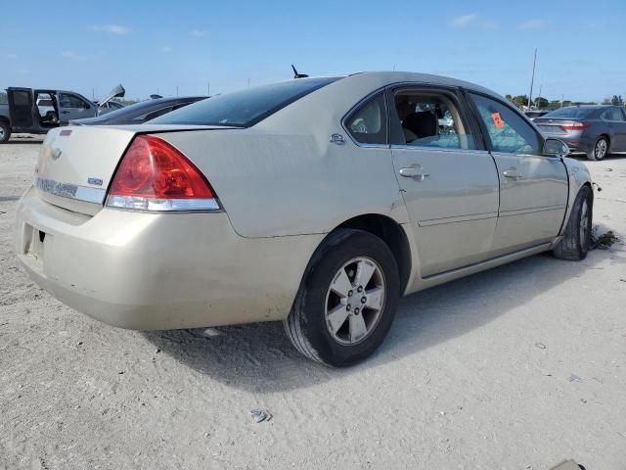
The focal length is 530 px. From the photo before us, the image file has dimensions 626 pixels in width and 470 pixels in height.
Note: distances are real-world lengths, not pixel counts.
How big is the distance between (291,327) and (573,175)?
10.4 ft

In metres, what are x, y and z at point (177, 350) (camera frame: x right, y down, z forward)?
(-0.74, 0.63, 2.88)

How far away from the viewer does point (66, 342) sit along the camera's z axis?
2.89 meters

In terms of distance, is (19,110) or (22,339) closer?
(22,339)

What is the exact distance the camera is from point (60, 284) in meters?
2.30

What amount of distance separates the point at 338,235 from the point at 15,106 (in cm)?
1678

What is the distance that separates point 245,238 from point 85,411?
3.35 ft

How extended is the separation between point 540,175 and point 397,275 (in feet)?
5.92

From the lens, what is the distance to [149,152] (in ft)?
6.97

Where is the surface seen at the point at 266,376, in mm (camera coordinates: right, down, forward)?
(-232, 706, 2637)

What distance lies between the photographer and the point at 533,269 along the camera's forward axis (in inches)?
180

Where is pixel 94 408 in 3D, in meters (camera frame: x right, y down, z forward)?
(-0.95, 0.76, 2.30)

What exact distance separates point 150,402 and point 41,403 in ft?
1.51

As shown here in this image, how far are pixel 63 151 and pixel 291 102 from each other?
1138 mm

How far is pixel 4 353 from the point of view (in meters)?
2.72

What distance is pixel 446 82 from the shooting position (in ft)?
11.6

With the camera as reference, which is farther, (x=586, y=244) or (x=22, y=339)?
(x=586, y=244)

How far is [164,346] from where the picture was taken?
291 centimetres

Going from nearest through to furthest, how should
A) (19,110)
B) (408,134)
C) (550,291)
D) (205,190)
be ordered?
(205,190) < (408,134) < (550,291) < (19,110)

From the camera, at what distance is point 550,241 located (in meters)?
4.40

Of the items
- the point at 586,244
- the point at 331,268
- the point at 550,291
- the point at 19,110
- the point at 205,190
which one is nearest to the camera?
the point at 205,190

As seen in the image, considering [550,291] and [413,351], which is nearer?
[413,351]

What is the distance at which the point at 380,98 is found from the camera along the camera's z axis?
9.81ft
